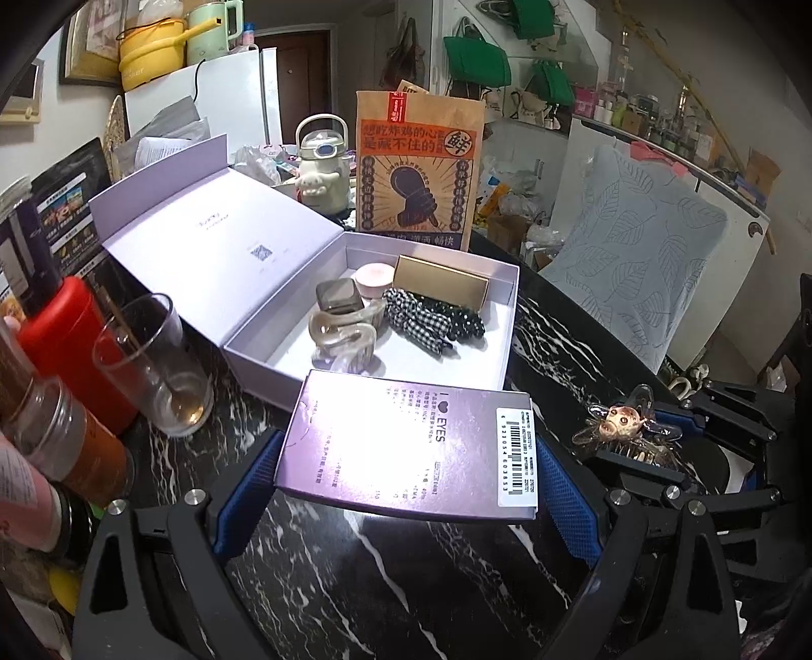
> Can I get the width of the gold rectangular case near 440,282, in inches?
1.5in.
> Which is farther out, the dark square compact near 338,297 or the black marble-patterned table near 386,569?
The dark square compact.
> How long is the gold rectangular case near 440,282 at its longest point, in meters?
0.100m.
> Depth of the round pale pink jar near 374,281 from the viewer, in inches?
13.9in.
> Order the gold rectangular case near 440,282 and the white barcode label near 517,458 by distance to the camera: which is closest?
The white barcode label.
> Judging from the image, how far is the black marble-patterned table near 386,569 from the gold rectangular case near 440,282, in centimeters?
26.8cm.
